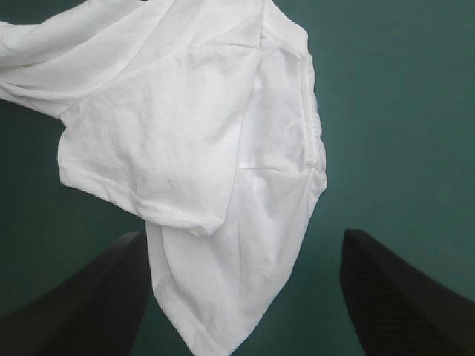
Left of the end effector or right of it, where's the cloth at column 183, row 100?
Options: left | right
left
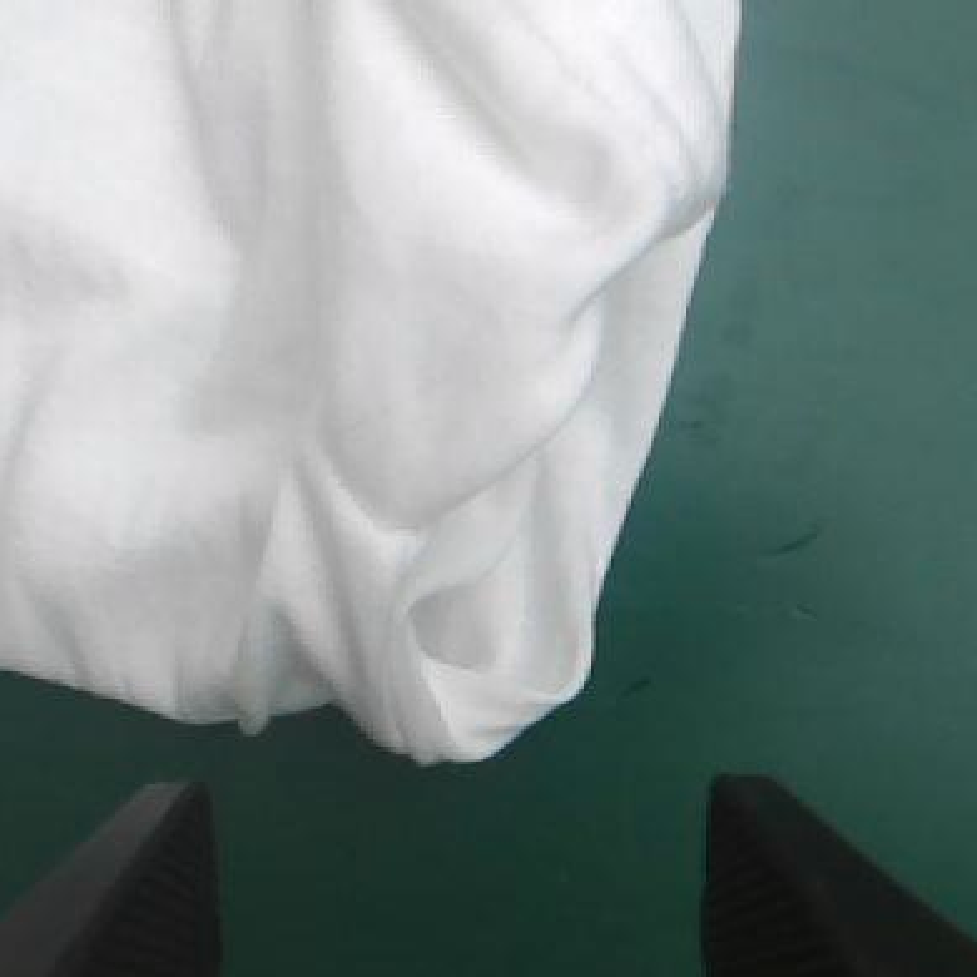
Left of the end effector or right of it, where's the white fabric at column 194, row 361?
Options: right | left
left
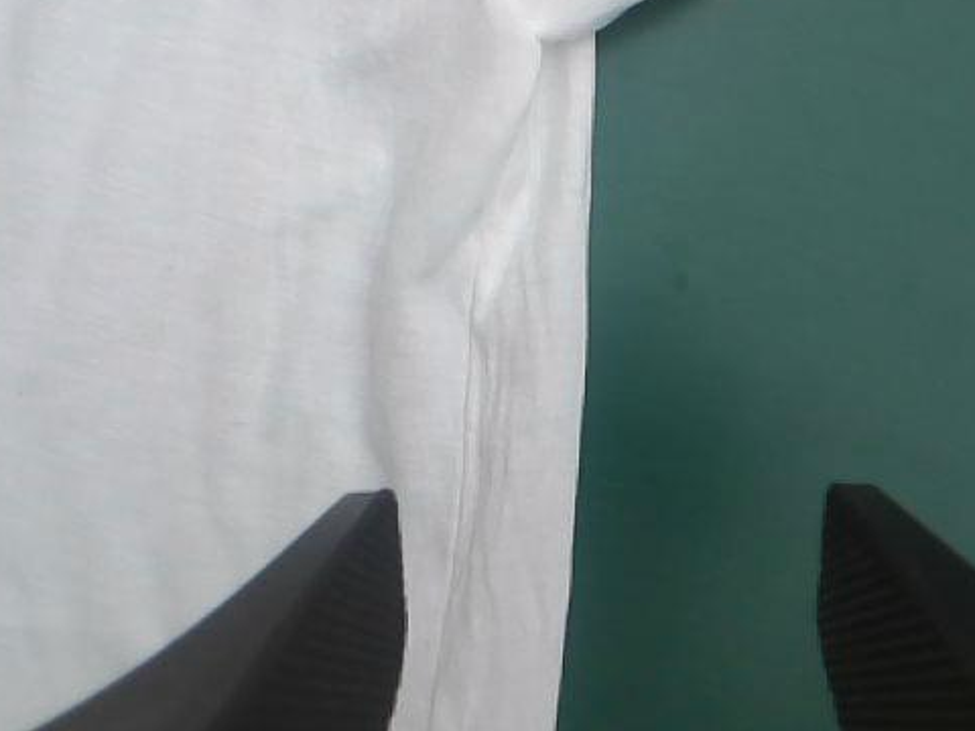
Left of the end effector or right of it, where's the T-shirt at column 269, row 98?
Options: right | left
left
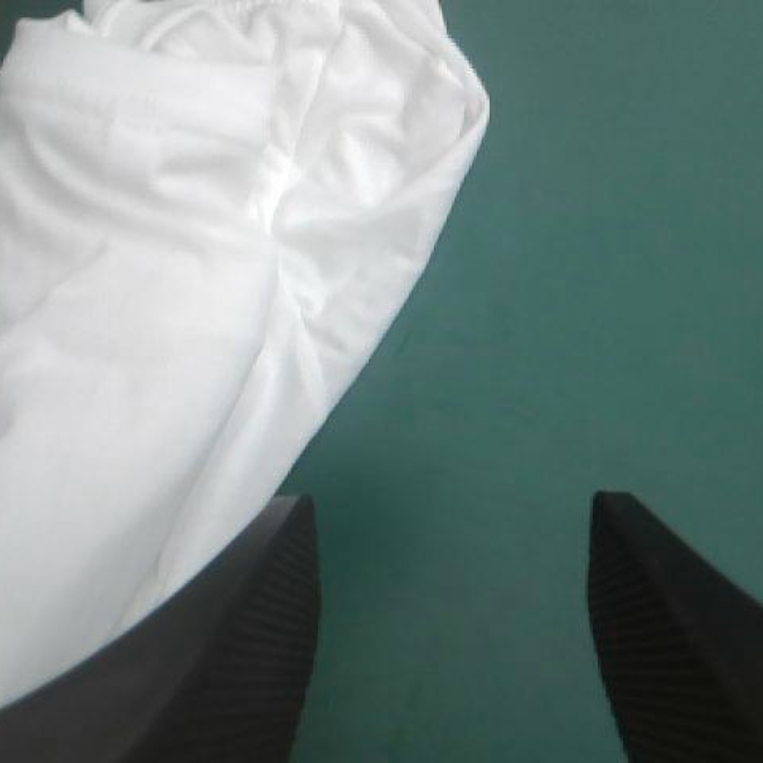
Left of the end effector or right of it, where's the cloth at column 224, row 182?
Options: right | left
left
